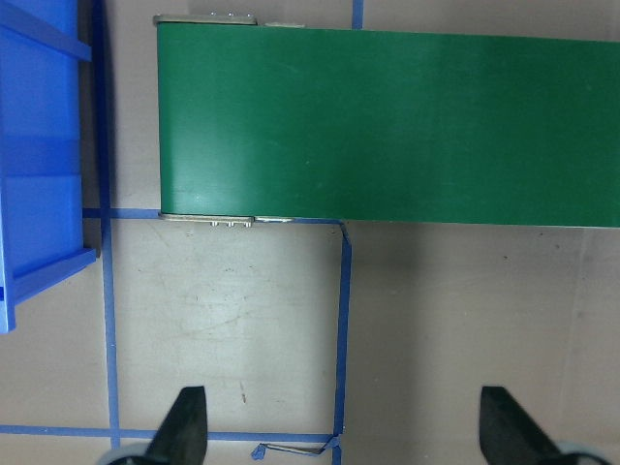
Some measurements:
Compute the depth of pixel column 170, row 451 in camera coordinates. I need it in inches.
4.3in

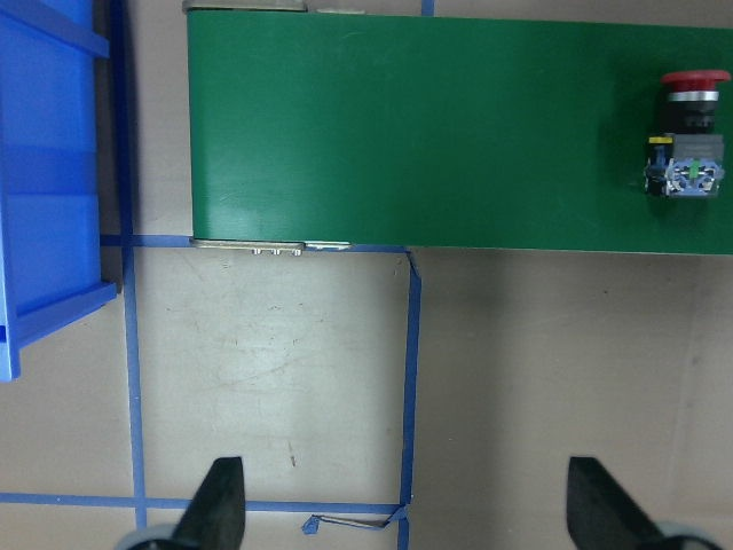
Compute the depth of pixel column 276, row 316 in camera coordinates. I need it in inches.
17.8in

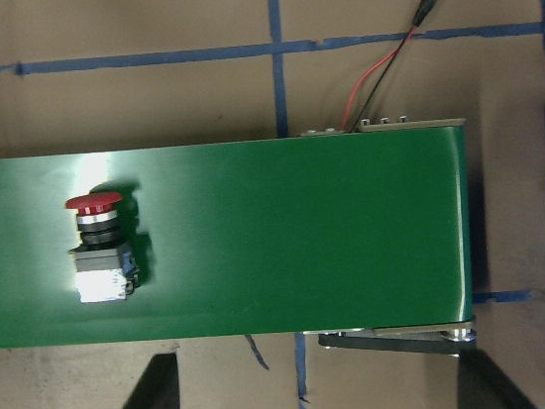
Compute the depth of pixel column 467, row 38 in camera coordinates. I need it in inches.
15.7in

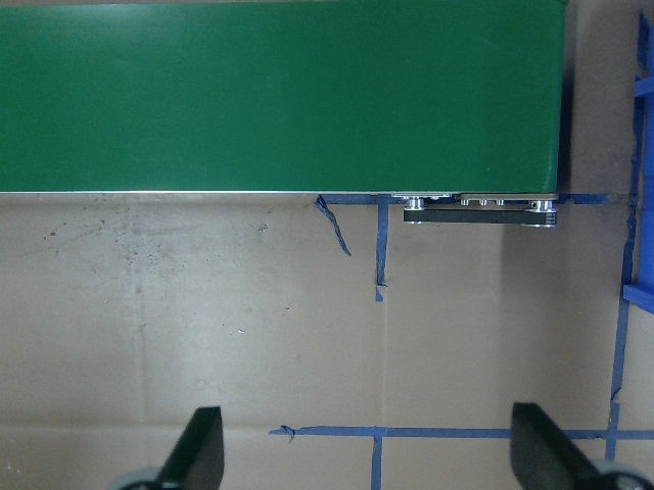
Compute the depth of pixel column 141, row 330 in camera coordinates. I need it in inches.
19.2in

